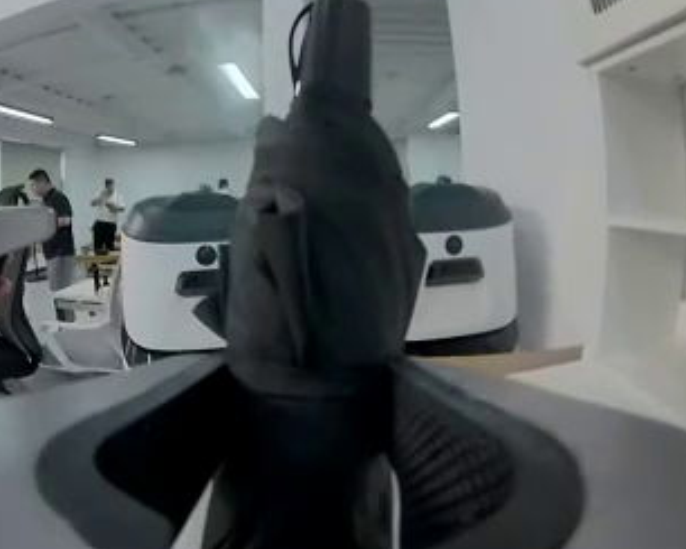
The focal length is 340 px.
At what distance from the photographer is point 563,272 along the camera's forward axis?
910 mm

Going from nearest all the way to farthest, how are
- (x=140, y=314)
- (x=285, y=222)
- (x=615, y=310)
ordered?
1. (x=285, y=222)
2. (x=615, y=310)
3. (x=140, y=314)

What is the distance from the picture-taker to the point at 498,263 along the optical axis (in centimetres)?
90.8

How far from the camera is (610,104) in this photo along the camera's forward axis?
417mm

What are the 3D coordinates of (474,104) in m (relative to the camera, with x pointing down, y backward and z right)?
(-0.745, -1.357, 0.616)

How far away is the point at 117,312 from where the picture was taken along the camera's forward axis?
1.217m

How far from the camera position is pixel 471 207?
872 millimetres

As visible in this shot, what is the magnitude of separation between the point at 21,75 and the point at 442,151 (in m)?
6.702

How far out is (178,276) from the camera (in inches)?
32.02

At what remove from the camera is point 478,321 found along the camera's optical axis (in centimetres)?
92.0

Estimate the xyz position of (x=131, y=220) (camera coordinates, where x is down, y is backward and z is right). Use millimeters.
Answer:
(-124, -805, -572)

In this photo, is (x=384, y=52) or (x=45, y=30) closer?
(x=45, y=30)

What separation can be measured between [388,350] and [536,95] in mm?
1129

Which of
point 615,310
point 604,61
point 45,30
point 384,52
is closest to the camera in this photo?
point 604,61

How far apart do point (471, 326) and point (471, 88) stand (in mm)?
1092

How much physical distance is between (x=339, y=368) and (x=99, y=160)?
17.973 feet

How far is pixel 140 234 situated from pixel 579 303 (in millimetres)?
1182

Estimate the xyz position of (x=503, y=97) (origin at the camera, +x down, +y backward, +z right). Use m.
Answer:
(-0.631, -1.091, 0.620)

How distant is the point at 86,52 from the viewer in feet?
7.249

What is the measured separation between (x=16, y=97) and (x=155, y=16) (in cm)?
276.6

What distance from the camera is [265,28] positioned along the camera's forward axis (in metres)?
1.338

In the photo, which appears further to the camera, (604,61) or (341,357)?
(604,61)
